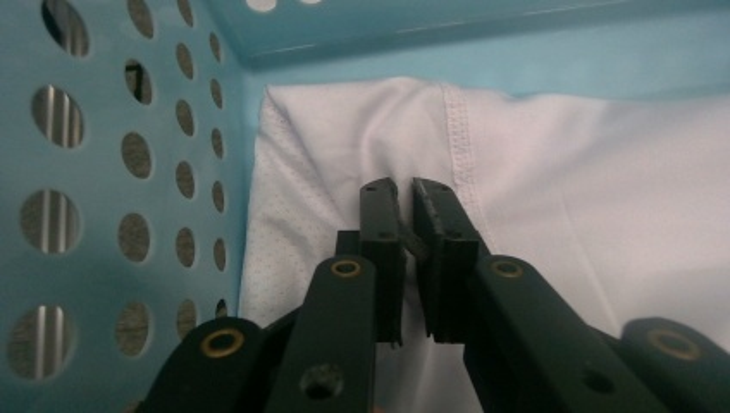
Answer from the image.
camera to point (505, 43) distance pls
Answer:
15.5 cm
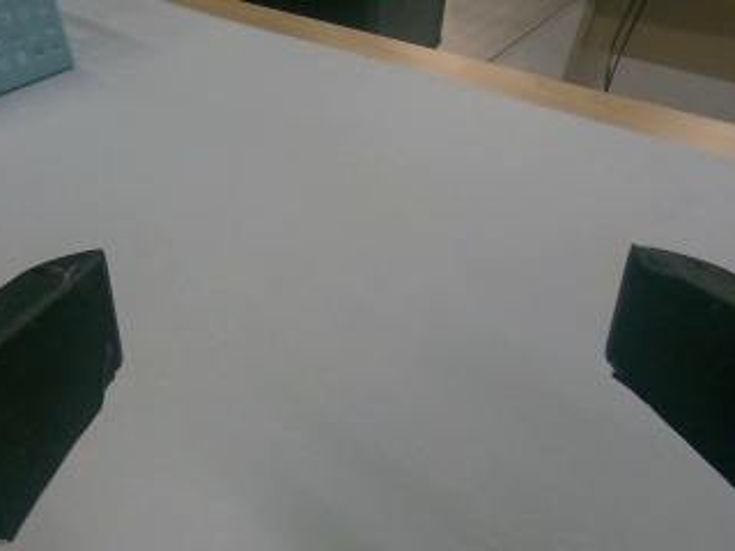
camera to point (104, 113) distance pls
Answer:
36.7 cm
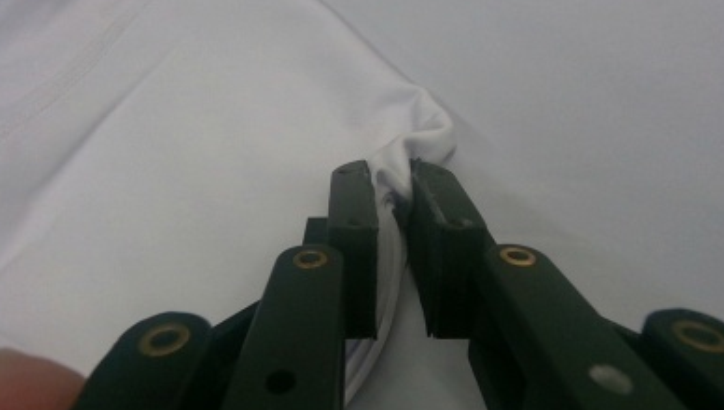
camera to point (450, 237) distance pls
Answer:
7.5 cm
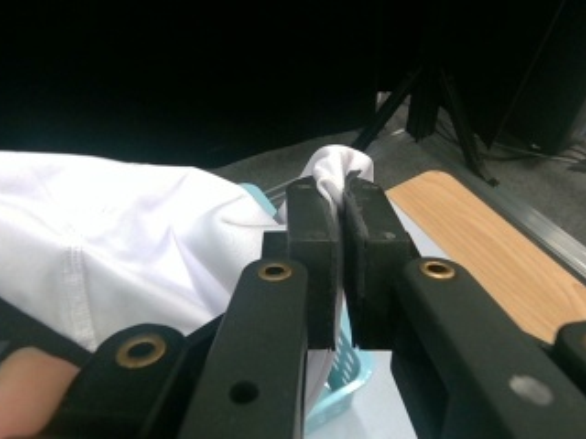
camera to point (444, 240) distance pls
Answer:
44.2 cm
